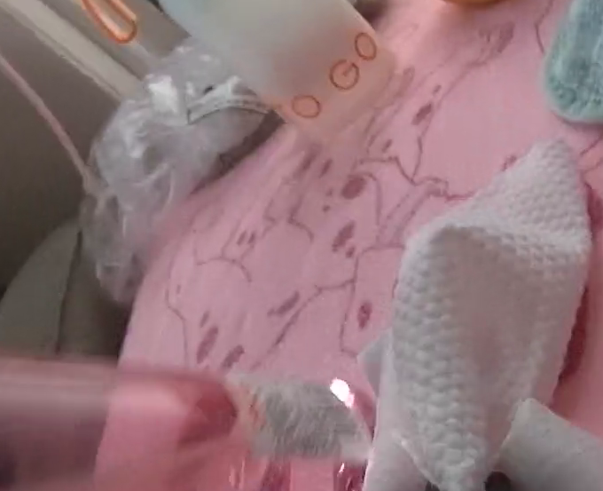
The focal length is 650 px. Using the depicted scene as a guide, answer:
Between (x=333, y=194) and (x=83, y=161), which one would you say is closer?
(x=333, y=194)

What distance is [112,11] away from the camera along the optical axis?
29.5 centimetres

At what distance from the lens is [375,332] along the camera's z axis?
8.73 inches

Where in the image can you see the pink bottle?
(14, 480)

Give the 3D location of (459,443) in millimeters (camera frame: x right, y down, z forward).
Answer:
(27, 34, 108)

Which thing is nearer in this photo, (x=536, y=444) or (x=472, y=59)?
(x=536, y=444)

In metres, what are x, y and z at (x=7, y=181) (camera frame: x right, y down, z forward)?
(-0.290, -0.069, 0.601)

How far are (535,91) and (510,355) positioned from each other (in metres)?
0.144

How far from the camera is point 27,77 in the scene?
0.508 m

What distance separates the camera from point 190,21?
297mm

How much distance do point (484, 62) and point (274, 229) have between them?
0.121 m

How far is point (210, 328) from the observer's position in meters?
0.308

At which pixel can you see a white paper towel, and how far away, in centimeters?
(494, 320), 12.2 centimeters

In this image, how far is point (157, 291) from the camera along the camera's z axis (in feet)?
1.252

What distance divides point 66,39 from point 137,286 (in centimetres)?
22.6

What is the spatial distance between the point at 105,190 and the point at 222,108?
12.0cm

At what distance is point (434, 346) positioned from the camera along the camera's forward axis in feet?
0.385

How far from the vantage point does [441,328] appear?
11.8 centimetres

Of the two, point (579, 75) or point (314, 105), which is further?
point (314, 105)
